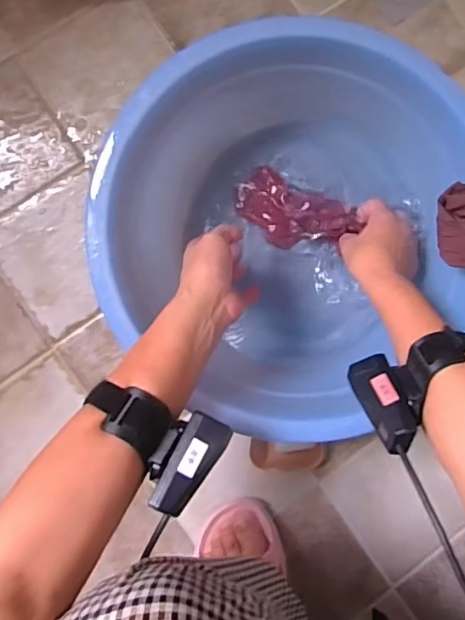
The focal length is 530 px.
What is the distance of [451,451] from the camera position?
35.1cm

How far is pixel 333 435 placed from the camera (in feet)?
1.510

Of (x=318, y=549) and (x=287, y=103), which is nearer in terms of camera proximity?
(x=287, y=103)

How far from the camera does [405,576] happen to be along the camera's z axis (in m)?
0.624

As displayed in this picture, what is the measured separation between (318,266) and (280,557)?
12.57 inches

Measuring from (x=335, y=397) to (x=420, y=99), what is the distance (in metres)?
0.292

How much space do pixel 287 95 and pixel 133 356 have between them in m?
0.320

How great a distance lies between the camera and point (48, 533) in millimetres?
349

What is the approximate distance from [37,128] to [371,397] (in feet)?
1.552

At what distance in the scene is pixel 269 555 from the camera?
23.67 inches

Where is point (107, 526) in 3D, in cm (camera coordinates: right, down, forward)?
(-7.7, 13.6, 37.8)

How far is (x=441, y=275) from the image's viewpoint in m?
0.510

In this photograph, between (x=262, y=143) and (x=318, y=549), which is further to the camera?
(x=318, y=549)

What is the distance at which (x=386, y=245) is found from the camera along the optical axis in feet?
1.611

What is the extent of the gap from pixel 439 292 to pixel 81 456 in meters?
0.344

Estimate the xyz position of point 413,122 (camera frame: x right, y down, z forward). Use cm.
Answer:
(18.4, -19.1, 49.9)

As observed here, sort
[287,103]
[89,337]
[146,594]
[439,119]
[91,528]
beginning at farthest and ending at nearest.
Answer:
[89,337] > [287,103] > [439,119] > [91,528] > [146,594]

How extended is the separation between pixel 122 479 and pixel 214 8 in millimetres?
506

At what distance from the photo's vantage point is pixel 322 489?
0.637 meters

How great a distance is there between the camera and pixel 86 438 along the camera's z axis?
0.380 m

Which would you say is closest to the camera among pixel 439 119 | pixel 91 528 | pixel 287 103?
pixel 91 528

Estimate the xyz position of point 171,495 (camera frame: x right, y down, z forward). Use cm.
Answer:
(-3.8, 12.4, 39.1)

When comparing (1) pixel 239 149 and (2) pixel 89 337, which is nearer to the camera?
(1) pixel 239 149
